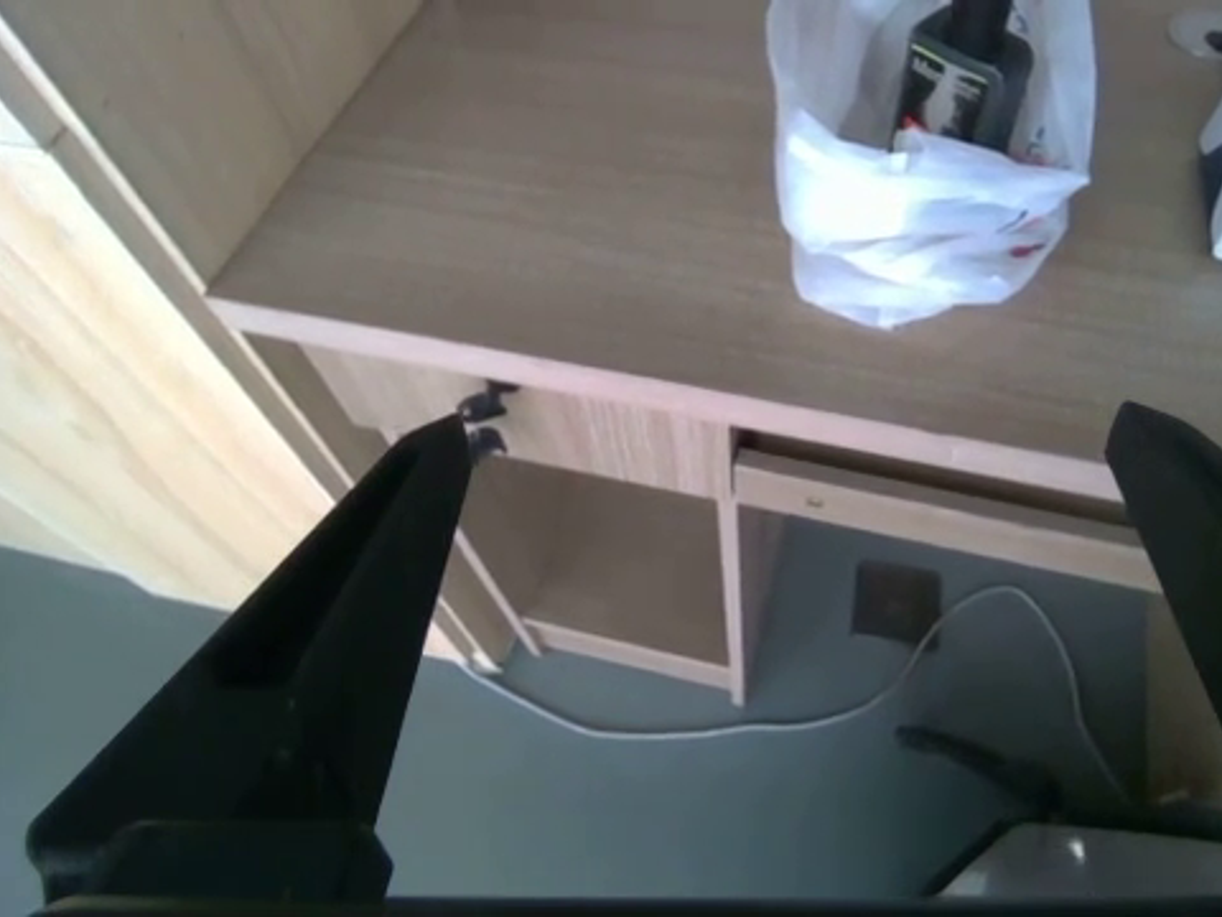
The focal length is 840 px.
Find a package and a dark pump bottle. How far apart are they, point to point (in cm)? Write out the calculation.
Package: at (925, 217), depth ≈ 38.8 cm
Dark pump bottle: at (971, 62), depth ≈ 40.0 cm
Offset in the image plane ≈ 8.3 cm
Depth offset = 40.0 − 38.8 = 1.2 cm
Straight-line distance = √(offset in the image plane² + depth offset²) = √(8.3² + 1.2²) = 8.4 cm
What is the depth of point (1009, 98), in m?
0.41
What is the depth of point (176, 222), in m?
0.43
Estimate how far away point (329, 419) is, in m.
0.58
